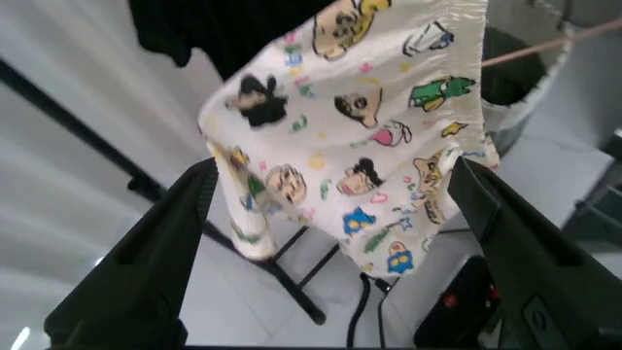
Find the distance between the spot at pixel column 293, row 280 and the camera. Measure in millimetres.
1112 millimetres

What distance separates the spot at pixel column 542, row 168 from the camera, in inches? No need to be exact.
37 inches

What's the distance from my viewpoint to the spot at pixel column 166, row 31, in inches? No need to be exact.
23 inches

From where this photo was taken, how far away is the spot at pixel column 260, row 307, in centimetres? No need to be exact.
108 centimetres

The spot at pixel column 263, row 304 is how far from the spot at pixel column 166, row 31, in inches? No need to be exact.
35 inches

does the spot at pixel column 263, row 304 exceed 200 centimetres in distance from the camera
nope

